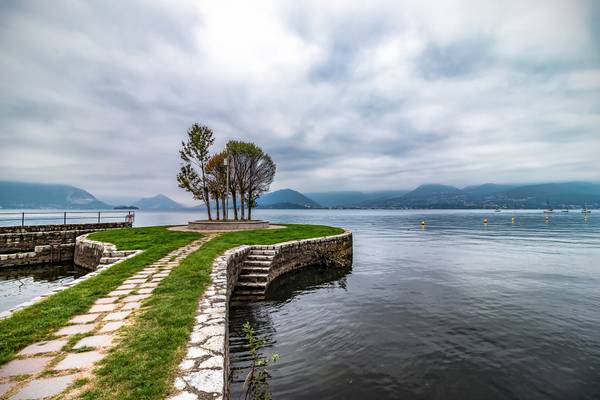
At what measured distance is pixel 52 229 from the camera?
27016 millimetres

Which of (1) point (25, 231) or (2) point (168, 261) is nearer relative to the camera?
(2) point (168, 261)

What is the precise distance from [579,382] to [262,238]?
50.5ft

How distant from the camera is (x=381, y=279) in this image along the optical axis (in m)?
15.9

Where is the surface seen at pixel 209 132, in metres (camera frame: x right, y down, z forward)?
(-9.89, -7.38, 31.16)

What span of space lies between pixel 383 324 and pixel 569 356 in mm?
4739

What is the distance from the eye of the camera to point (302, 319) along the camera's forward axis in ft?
33.1

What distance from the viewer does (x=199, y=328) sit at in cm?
531

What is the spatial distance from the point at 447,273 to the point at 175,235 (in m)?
18.1

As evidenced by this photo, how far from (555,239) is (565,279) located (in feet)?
82.5

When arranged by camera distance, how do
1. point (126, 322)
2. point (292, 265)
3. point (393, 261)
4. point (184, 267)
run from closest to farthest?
point (126, 322) → point (184, 267) → point (292, 265) → point (393, 261)

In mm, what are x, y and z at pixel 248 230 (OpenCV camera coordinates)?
(-4493, 2661, 24875)

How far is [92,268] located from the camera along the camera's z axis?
57.0 feet

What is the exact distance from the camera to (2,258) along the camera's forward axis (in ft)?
58.0

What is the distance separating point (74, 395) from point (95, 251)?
1694 cm

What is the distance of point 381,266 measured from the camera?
19.5 m

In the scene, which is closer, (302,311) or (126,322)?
(126,322)

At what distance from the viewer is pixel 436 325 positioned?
9.42 metres

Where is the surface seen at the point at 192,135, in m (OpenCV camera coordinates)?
(-11.62, -6.97, 30.81)

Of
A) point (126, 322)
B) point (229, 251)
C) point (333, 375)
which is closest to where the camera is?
point (126, 322)

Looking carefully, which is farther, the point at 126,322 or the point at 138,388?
the point at 126,322

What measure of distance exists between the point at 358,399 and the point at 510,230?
5399 centimetres

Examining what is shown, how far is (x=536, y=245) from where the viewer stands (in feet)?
95.2
